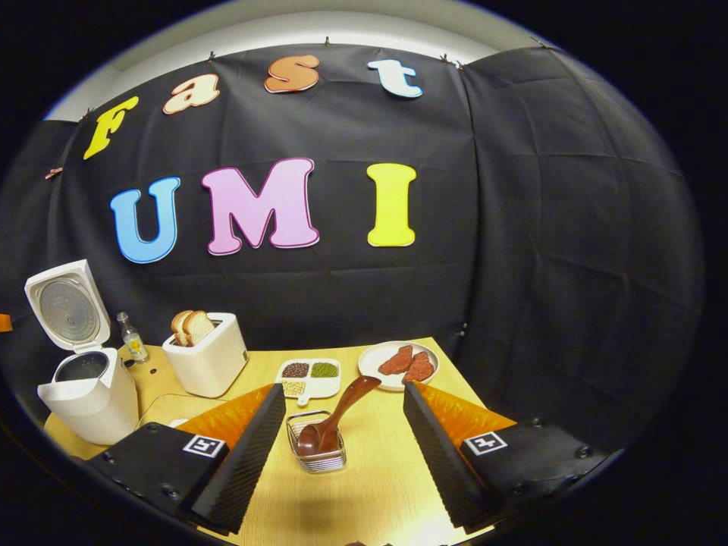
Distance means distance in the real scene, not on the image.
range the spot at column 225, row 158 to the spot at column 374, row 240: 581 millimeters.
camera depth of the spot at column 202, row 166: 587 millimeters.
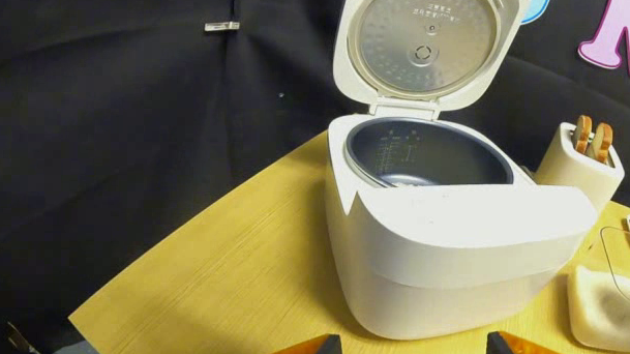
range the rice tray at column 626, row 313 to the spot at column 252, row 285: 468 millimeters.
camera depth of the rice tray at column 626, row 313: 237 millimeters.
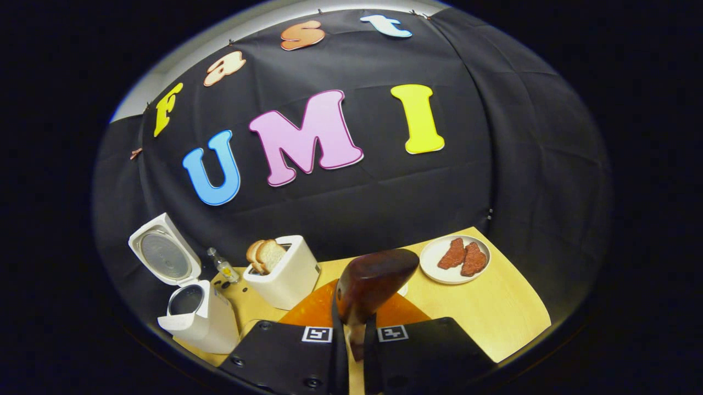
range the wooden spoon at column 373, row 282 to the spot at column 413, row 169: 611 millimeters.
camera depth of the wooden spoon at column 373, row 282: 64 millimeters.
